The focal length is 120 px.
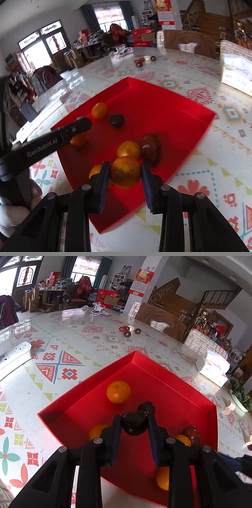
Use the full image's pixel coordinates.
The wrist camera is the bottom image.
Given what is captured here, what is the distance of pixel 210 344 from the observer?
0.751m

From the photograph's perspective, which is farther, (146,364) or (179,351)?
(179,351)

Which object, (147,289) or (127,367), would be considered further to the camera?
(147,289)

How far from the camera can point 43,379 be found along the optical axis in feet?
0.578

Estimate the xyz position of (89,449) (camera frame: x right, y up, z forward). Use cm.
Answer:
(-2.5, -4.5, 6.8)

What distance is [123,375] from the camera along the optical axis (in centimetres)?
24.3

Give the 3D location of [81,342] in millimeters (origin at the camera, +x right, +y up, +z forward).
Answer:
(-123, 108, 299)

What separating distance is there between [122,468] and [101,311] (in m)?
0.751

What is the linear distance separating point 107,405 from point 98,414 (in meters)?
0.022

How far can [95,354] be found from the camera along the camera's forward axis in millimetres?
277

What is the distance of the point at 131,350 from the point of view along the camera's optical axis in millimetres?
348

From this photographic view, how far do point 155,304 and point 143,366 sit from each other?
383.0 centimetres

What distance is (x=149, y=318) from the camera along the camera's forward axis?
0.831m

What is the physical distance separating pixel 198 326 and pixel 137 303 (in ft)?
6.514

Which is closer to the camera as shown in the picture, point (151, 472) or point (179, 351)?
point (151, 472)

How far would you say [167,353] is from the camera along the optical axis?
1.387ft

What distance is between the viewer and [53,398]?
0.525 ft
